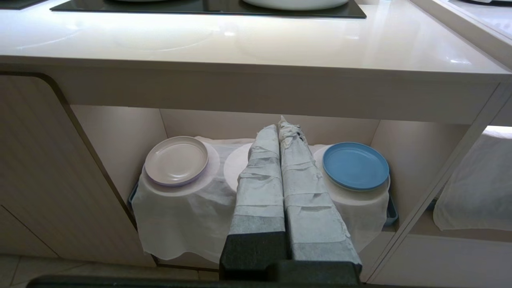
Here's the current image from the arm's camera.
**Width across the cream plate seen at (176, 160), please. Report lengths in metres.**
0.192

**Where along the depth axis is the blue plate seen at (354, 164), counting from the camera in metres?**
0.801

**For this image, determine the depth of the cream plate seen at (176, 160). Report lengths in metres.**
0.814

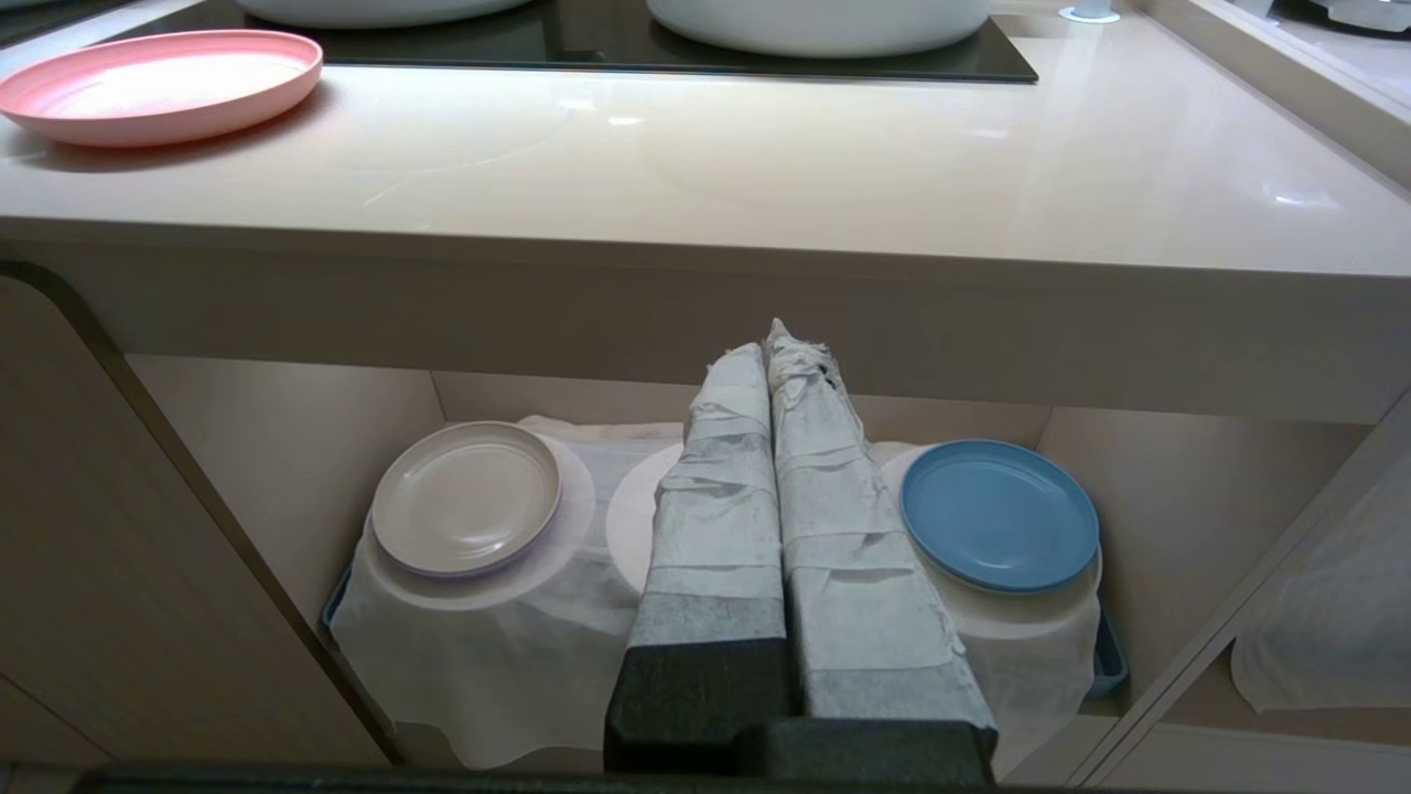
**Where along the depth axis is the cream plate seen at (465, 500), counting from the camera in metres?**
0.751

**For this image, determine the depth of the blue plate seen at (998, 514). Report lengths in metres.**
0.740

